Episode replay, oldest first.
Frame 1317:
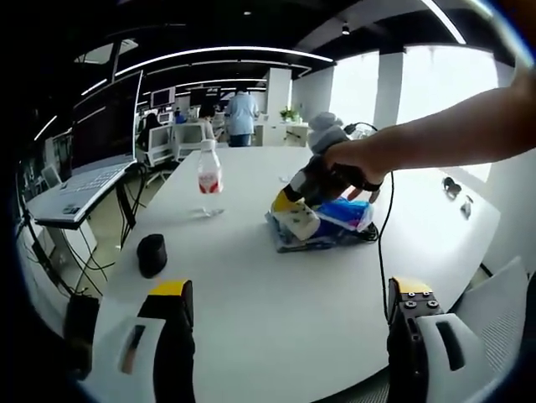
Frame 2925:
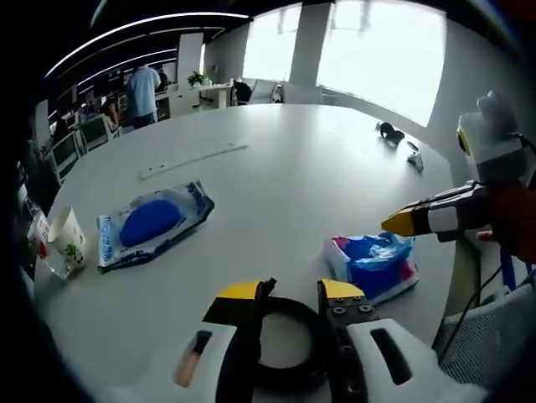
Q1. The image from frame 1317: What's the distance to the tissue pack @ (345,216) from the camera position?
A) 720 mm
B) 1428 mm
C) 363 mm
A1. C

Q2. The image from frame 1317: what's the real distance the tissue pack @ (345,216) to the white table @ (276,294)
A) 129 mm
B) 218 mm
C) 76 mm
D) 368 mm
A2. B

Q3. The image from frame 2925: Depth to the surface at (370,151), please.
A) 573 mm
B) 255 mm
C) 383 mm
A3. A

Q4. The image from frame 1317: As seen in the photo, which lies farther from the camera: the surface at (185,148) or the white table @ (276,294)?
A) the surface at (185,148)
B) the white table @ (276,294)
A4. A

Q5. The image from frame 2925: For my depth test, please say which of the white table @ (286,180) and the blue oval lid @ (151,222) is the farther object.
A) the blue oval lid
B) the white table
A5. B

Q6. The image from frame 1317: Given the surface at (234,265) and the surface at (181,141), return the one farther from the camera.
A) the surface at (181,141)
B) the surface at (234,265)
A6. A

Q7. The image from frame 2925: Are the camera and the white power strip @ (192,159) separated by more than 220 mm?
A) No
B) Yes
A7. B

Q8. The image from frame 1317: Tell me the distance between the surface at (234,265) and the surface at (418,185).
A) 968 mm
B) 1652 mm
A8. A

